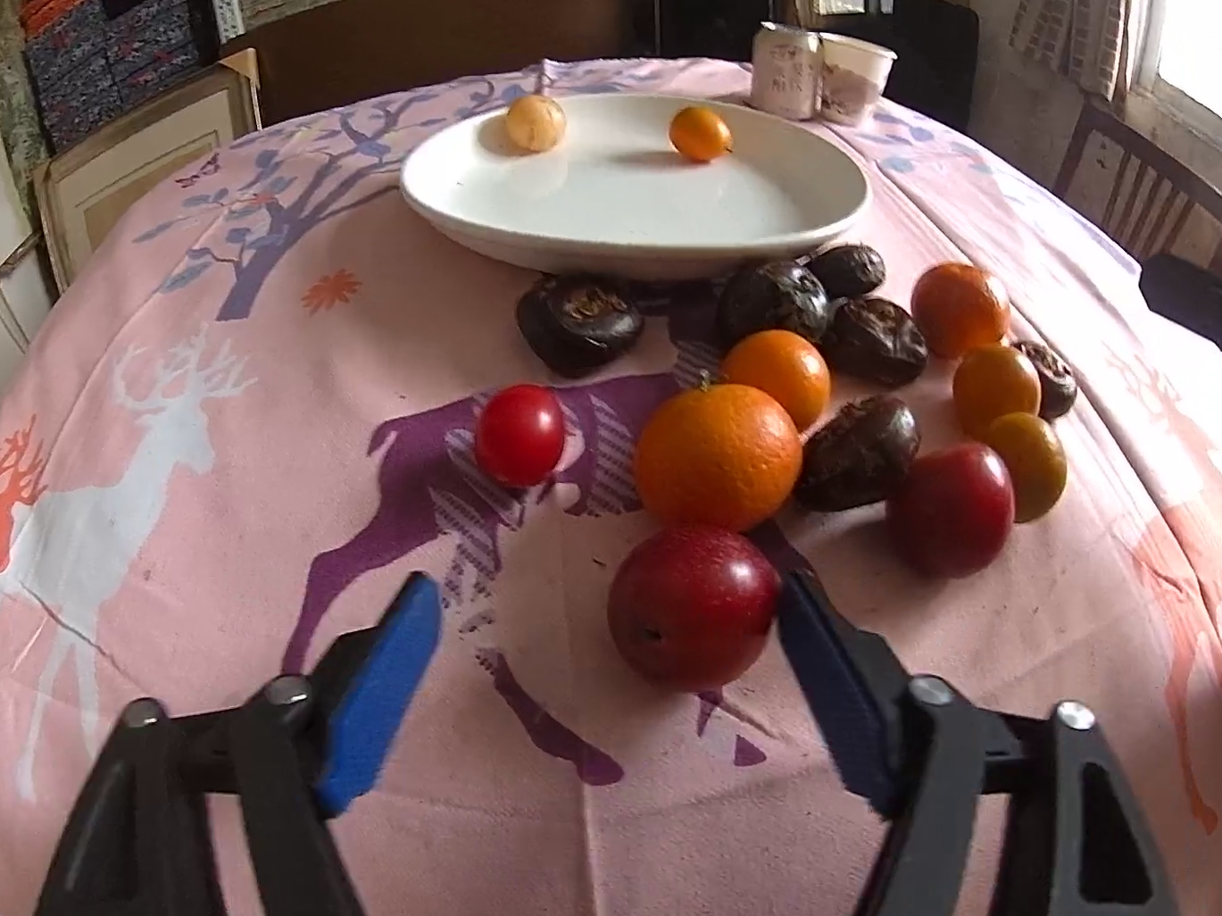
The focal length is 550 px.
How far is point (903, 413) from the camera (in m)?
0.141
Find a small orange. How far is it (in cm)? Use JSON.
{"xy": [720, 452], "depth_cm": 13.0}
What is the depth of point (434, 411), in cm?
19.0
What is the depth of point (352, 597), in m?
0.143
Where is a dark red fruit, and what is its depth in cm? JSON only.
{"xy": [695, 593], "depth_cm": 11.0}
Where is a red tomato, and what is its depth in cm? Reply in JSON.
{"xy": [522, 423], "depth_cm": 15.5}
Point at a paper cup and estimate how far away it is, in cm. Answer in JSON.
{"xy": [854, 64], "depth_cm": 37.3}
